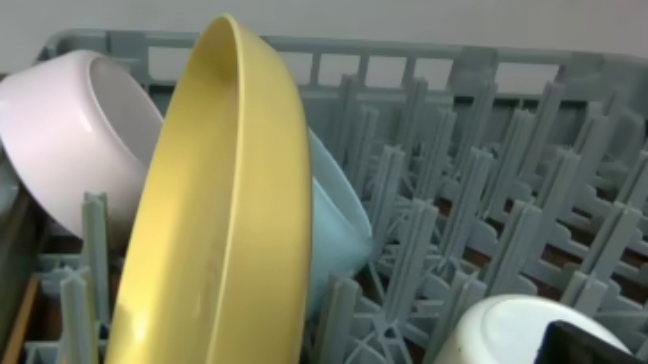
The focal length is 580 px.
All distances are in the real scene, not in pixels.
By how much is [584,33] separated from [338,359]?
21.07 inches

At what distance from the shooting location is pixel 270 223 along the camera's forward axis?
0.347ft

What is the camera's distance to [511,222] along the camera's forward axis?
316 mm

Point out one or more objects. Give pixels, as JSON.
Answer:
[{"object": "plate", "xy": [218, 257]}]

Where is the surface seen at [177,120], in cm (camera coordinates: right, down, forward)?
(-6.2, -2.6, 23.7)

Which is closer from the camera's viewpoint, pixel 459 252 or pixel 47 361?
pixel 47 361

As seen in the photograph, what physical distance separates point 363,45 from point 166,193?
0.863 feet

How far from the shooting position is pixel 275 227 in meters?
0.106

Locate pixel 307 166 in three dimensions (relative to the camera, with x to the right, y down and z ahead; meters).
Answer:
(-0.004, -0.003, 0.118)

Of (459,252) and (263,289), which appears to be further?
(459,252)

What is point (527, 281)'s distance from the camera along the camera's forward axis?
0.370 metres

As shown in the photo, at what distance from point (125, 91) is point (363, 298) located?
0.607ft

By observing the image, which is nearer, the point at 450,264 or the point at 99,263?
the point at 99,263

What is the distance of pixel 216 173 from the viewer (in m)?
0.226

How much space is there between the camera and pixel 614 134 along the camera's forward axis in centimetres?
53.4

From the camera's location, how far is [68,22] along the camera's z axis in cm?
53.3

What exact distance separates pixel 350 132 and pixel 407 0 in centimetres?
20.0

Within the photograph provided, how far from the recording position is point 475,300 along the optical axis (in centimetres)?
25.2
